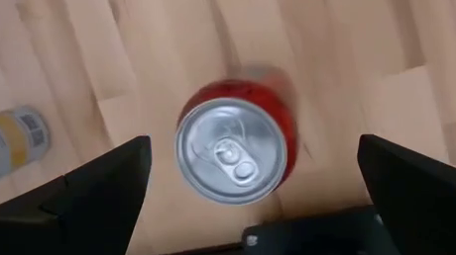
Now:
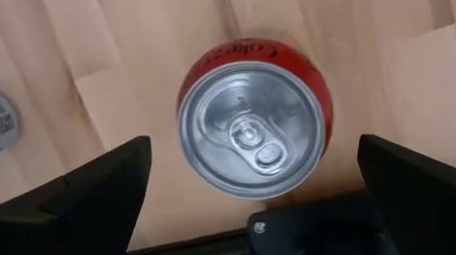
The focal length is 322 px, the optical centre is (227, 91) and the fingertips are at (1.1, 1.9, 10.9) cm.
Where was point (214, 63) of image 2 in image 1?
[205, 97]
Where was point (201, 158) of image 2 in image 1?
[193, 172]
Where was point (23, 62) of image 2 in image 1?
[56, 86]
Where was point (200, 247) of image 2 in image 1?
out of view
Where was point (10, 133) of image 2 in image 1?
[41, 146]
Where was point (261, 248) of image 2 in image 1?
out of view
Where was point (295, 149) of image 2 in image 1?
[264, 167]
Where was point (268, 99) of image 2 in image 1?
[244, 128]
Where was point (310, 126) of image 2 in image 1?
[276, 149]
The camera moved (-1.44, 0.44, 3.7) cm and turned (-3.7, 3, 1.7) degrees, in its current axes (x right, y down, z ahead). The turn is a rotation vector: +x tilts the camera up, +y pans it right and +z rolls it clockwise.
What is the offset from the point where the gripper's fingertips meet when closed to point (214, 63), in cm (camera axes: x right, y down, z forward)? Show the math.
Same point in image 1: (205, 97)
Lens distortion: small
Without the rotation = (205, 97) rotated by (3.7, -3, -1.7) degrees = (188, 77)
Parallax in x = 188 - 214 = -26 px
Pixels from centre = 188 - 227 = -39 px
Depth = (focal length · move right - pixels from centre · move ahead) / parallax = (322 · (-1.44) - (-39) · 3.7) / (-26) = (-463.68 - (-144.3)) / (-26) = -319.38 / (-26) = 12.3 cm
Right of the camera = (x - centre x) · depth / focal length = (214 - 227) · 12.3 / 322 = -0.5 cm
Down from the camera = (y - centre y) · depth / focal length = (63 - 91) · 12.3 / 322 = -1.1 cm
From the fingertips = (right, down, depth) - fingertips = (-0.5, -1.1, 12.3) - (1.1, 1.9, 10.9) = (-1.6, -3.0, 1.4) cm
If I closed now, would that point be between the fingertips? no
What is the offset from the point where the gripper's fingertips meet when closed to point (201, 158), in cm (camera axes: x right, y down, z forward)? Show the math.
Same point in image 1: (193, 172)
Lens distortion: small
Without the rotation = (193, 172) rotated by (3.7, -3, -1.7) degrees = (179, 152)
Parallax in x = 179 - 201 = -22 px
Pixels from centre = 179 - 227 = -48 px
Depth = (focal length · move right - pixels from centre · move ahead) / parallax = (322 · (-1.44) - (-48) · 3.7) / (-22) = (-463.68 - (-177.6)) / (-22) = -286.08 / (-22) = 13.0 cm
Right of the camera = (x - centre x) · depth / focal length = (201 - 227) · 13.0 / 322 = -1.0 cm
Down from the camera = (y - centre y) · depth / focal length = (158 - 91) · 13.0 / 322 = 2.7 cm
From the fingertips = (right, down, depth) - fingertips = (-1.0, 2.7, 13.0) - (1.1, 1.9, 10.9) = (-2.1, 0.8, 2.1) cm
If I closed now, would that point be between the fingertips? no
